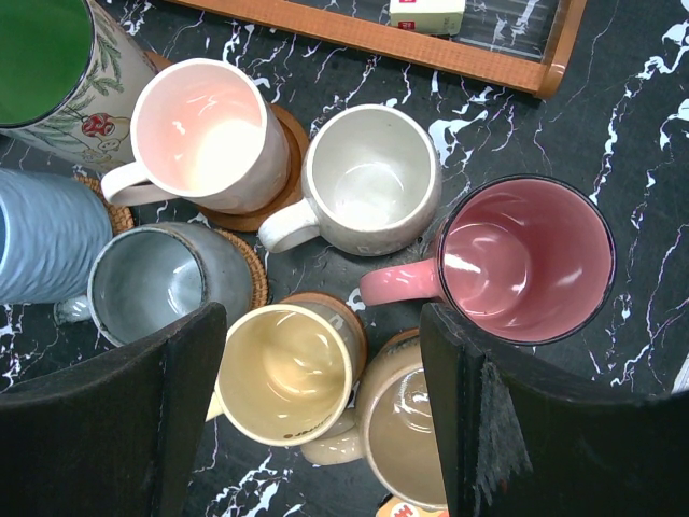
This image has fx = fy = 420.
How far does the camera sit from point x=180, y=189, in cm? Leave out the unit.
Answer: 27.2
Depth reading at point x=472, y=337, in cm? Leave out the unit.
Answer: 10.6
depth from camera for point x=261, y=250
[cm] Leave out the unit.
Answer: 35.2
